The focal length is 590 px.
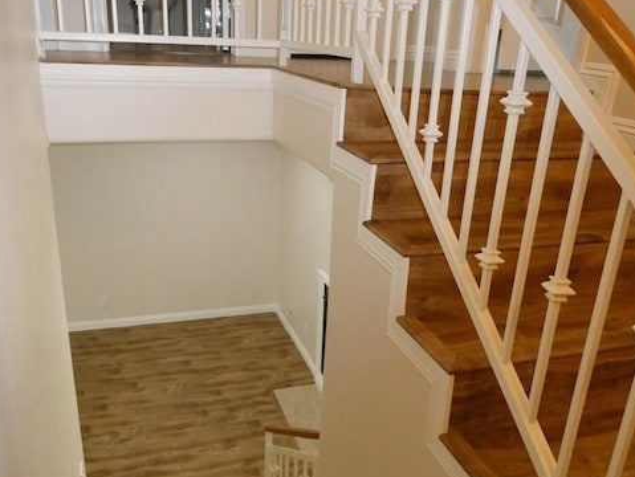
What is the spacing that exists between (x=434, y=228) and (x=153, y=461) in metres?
3.97

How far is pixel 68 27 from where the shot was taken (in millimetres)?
4267

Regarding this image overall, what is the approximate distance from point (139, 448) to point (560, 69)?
15.6ft

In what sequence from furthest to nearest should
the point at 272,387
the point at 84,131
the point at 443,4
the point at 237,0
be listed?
1. the point at 272,387
2. the point at 237,0
3. the point at 84,131
4. the point at 443,4

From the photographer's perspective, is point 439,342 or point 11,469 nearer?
point 11,469

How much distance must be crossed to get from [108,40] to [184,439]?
11.9 feet

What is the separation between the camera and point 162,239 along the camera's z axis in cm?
658

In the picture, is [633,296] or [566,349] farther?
[633,296]

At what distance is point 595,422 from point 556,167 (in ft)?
3.14

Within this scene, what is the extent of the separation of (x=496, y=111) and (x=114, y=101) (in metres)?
1.71

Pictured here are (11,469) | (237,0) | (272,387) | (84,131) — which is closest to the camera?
(11,469)

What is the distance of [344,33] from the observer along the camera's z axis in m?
2.37

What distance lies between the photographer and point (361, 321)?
2.11 m

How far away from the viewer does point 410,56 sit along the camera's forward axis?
3587mm

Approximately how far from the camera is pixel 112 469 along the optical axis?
471 cm

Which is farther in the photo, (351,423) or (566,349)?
(351,423)

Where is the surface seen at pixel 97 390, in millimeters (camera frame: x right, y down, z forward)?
(-2189, 1510, 5718)

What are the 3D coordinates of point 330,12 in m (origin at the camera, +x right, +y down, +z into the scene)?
(0.05, -0.95, 2.51)

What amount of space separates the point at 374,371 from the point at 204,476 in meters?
3.24

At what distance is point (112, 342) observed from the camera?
256 inches

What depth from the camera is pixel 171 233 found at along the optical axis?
6.60 m

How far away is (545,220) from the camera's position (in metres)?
2.09

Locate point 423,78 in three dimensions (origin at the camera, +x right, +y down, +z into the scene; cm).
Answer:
(48, -72, 270)
